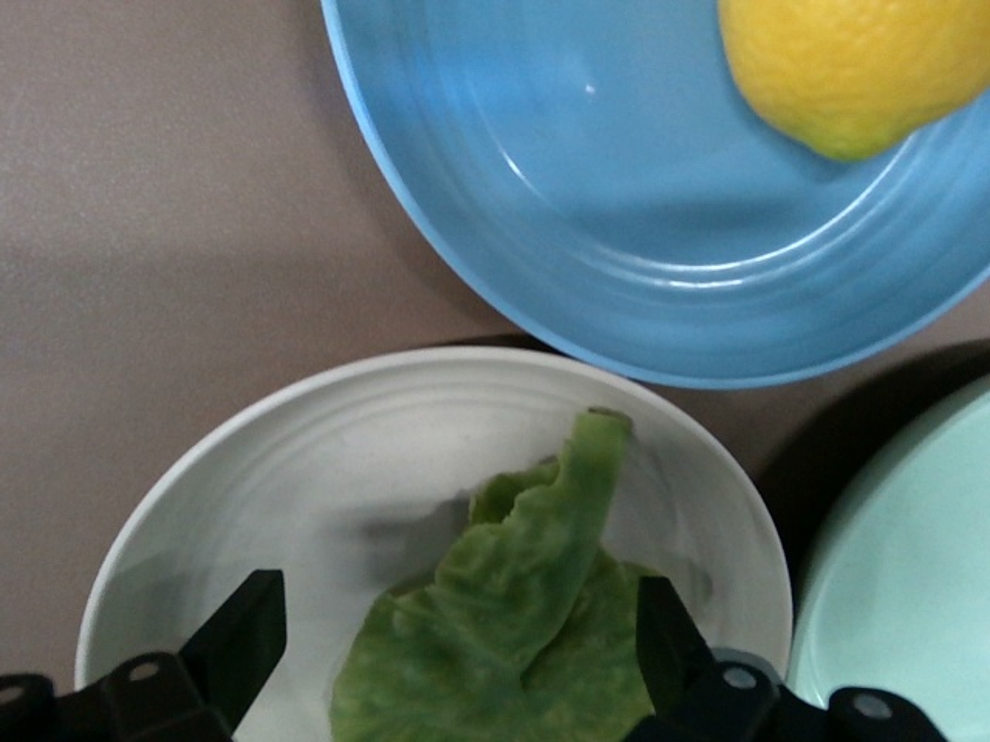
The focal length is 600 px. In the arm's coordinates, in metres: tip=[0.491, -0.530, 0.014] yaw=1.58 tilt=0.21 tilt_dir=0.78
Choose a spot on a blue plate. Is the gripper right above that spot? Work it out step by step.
Blue plate: pixel (573, 147)
Going straight down, the gripper lands at: (462, 604)
Error right in the image ≈ 0.034 m
Error up in the image ≈ 0.120 m
Image right, in the arm's axes = (cos(yaw), sin(yaw)) = (cos(1.58), sin(1.58)) = (-0.009, 1.000)
Image up, in the arm's axes = (-sin(yaw), cos(yaw)) = (-1.000, -0.009)
Move = error right × image right + error up × image up = 0.034 × (-0.009, 1.000) + 0.120 × (-1.000, -0.009) = (-0.120, 0.033) m
Target = tip + move = (0.491, -0.530) + (-0.120, 0.033) = (0.371, -0.497) m
Length of the move = √((-0.120)² + 0.033²) = 0.124 m
Lined up (within 0.02 m)? 0.124 ≥ 0.02, so no
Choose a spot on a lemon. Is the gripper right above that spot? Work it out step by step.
Lemon: pixel (846, 76)
Going straight down, the gripper lands at: (462, 604)
Error right in the image ≈ 0.077 m
Error up in the image ≈ 0.127 m
Image right, in the arm's axes = (cos(yaw), sin(yaw)) = (cos(1.58), sin(1.58)) = (-0.009, 1.000)
Image up, in the arm's axes = (-sin(yaw), cos(yaw)) = (-1.000, -0.009)
Move = error right × image right + error up × image up = 0.077 × (-0.009, 1.000) + 0.127 × (-1.000, -0.009) = (-0.128, 0.076) m
Target = tip + move = (0.491, -0.530) + (-0.128, 0.076) = (0.363, -0.454) m
Length of the move = √((-0.128)² + 0.076²) = 0.149 m
Lined up (within 0.02 m)? 0.149 ≥ 0.02, so no
